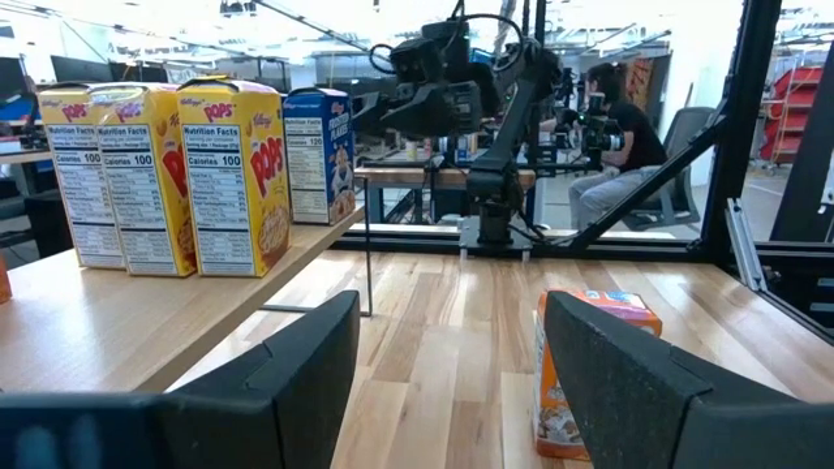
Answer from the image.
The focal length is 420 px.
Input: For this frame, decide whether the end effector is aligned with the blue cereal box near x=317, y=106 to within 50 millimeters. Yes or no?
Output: No
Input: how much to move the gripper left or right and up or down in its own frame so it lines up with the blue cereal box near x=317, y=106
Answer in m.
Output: 0.102 meters left and 0.038 meters up
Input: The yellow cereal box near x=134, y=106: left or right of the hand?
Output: Left
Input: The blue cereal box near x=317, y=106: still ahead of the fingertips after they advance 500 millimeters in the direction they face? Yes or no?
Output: No
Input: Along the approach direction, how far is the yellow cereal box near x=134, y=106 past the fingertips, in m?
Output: 0.166 meters
